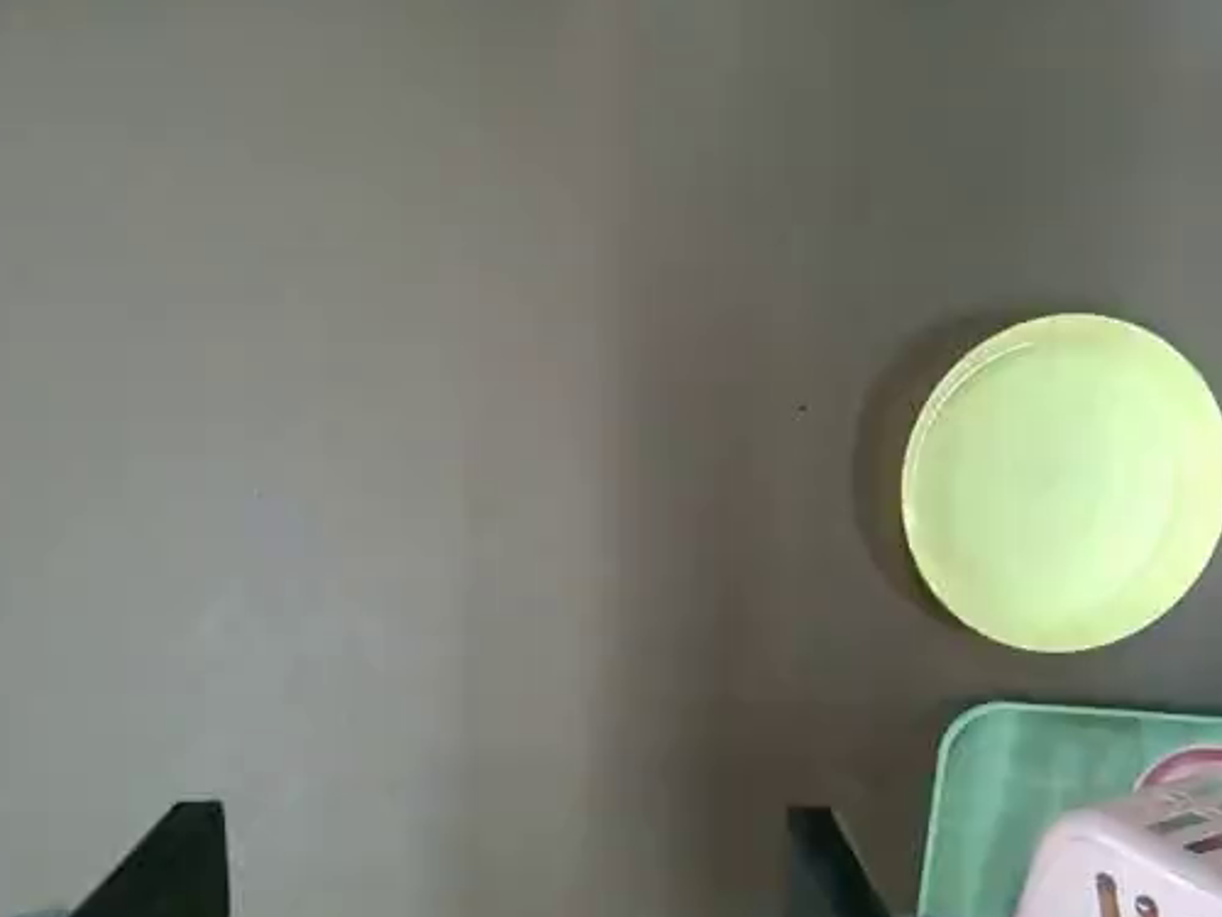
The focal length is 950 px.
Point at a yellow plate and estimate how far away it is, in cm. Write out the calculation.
Location: (1064, 487)
Opposite edges: (1066, 316), (1066, 649)
Size in the image = 649 - 316 = 333 px
Real size ~ 18.3 cm
Distance from the camera = focal length * real size / size in the image = 950 * 18.3 / 333 = 52.2 cm
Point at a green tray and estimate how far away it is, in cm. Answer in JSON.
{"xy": [1015, 766], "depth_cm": 54.5}
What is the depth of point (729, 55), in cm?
50.1
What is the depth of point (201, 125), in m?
0.496
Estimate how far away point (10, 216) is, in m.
0.497
